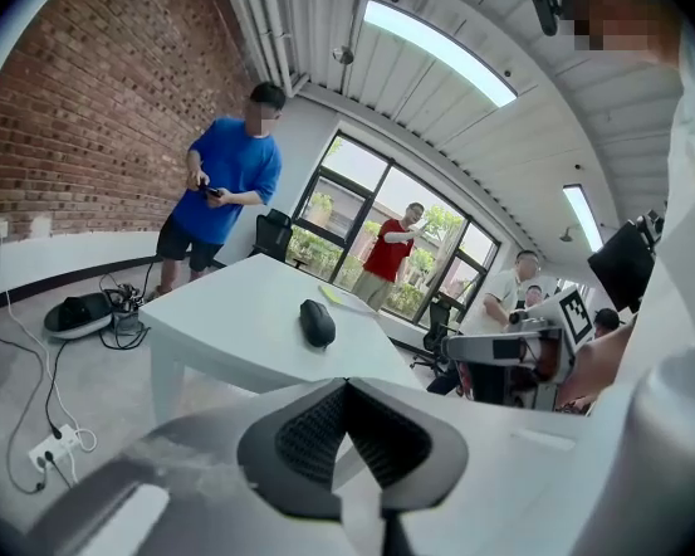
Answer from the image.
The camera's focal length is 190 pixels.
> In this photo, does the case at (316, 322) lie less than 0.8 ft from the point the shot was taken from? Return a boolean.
false
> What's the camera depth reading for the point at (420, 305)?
The depth is 10.3 ft.
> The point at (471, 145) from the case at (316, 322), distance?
Estimated: 8.8 ft.
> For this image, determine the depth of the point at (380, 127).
It's about 6.9 ft away.
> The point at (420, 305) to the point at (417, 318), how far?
Just about 0.8 ft.
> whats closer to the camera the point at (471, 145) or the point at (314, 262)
Pretty sure it's the point at (471, 145).
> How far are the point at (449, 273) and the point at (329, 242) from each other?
Roughly 6.8 ft.
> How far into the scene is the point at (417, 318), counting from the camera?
The point at (417, 318) sits about 10.2 ft away.
